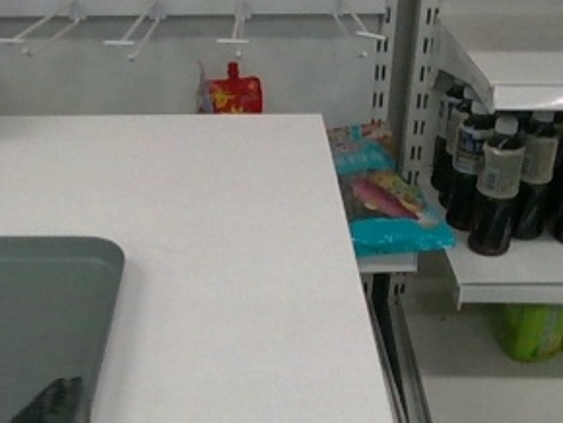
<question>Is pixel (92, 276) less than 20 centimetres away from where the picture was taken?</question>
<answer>No.</answer>
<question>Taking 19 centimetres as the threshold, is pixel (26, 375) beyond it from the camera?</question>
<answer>Yes.</answer>
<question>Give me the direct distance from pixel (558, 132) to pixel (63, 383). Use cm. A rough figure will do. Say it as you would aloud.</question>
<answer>One hundred eleven centimetres.</answer>
